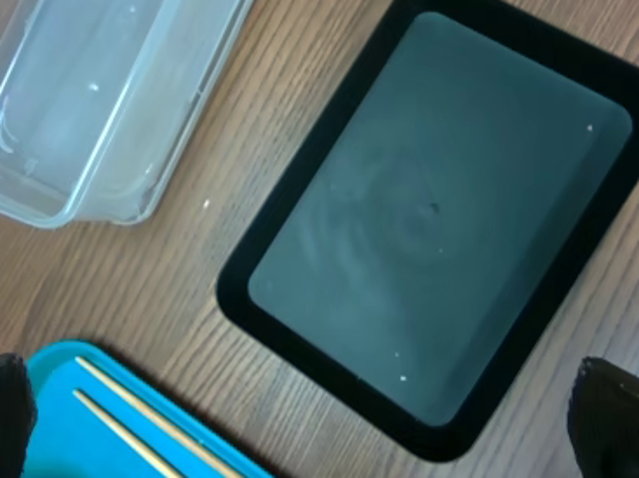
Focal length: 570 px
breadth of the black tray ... 20.2 cm.
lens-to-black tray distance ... 38.5 cm.
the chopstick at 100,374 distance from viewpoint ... 41.6 cm.
